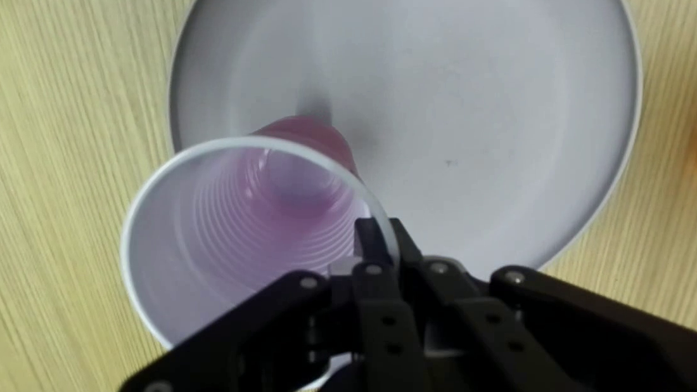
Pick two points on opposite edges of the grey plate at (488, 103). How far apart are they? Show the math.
Actual size ~ 26.9 cm
Edge pixels: (171, 126), (635, 126)
Apparent size = 635 - 171 = 464 px
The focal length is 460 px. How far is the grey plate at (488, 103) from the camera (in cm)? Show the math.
Distance = focal length * actual size / apparent size = 460 * 26.9 / 464 = 26.7 cm
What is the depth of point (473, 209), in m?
0.294
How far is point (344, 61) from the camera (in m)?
0.268
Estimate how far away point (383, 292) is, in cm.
11.8
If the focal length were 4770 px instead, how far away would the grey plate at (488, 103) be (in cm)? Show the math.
Distance = focal length * actual size / apparent size = 4770 * 26.9 / 464 = 276.5 cm
